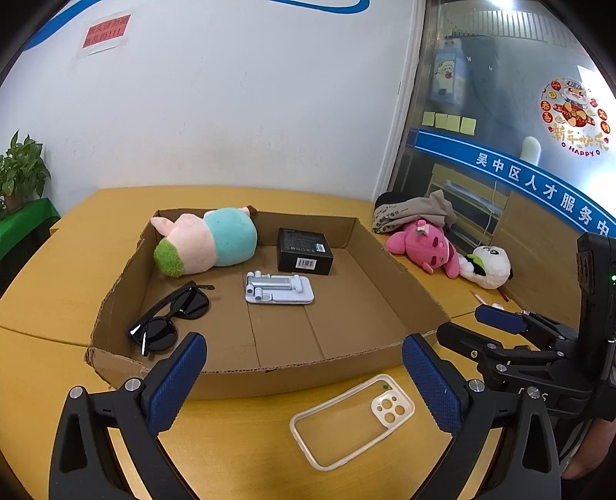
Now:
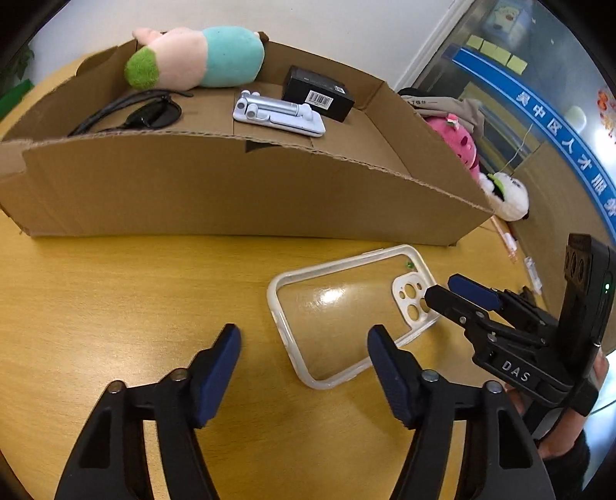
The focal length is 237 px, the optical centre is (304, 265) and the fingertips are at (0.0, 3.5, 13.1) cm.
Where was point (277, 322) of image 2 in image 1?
[297, 440]
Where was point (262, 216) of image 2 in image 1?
[280, 387]
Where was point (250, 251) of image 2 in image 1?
[275, 403]
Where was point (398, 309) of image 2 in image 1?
[376, 419]
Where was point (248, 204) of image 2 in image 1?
[271, 385]
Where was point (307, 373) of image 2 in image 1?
[317, 464]
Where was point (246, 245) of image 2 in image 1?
[273, 400]
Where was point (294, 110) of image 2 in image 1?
[288, 285]
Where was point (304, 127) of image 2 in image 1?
[298, 300]
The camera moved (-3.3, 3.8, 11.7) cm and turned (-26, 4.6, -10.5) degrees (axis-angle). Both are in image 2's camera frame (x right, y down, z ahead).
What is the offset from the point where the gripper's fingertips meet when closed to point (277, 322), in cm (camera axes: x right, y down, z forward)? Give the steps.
Match in image 1: (297, 440)
Lens distortion: too large to triangulate
Depth: about 13.1 cm
Right of the camera = (x - centre x) * depth / focal length = (277 - 304) * 13.1 / 237 = -1.5 cm
Down from the camera = (y - centre y) * depth / focal length = (322 - 265) * 13.1 / 237 = 3.2 cm
From the fingertips = (right, down, depth) - fingertips = (-1.5, 3.2, 13.1) - (0.0, 3.5, 13.1) = (-1.5, -0.3, 0.0) cm
Is that point where the fingertips would close? yes
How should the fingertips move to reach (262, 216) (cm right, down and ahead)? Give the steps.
Match in image 1: (280, 387)
Lens distortion: too large to triangulate
Depth: about 13.5 cm
Right of the camera: about -2.5 cm
Down from the camera: about -2.9 cm
From the fingertips = (right, down, depth) - fingertips = (-2.5, -2.9, 13.5) - (0.0, 3.5, 13.1) = (-2.5, -6.4, 0.4) cm
Is that point where the fingertips would close? no
